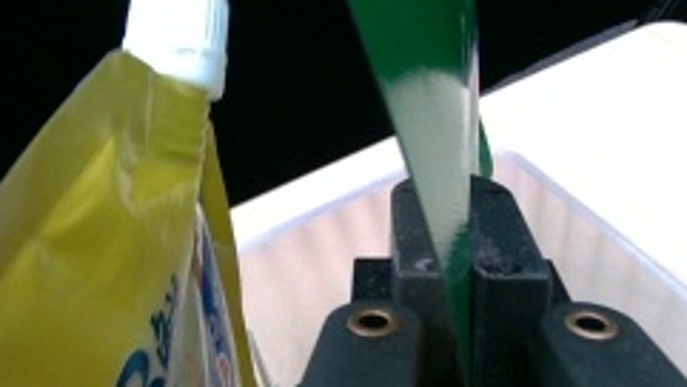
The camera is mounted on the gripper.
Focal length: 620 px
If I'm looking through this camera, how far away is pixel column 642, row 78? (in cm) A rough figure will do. ~39 cm
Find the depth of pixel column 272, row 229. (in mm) ~236 mm
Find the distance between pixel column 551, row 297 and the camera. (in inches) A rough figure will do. ~3 in
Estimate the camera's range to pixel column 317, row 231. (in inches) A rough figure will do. ~10 in
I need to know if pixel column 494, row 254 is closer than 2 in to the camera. No
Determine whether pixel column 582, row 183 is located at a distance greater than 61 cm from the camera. No
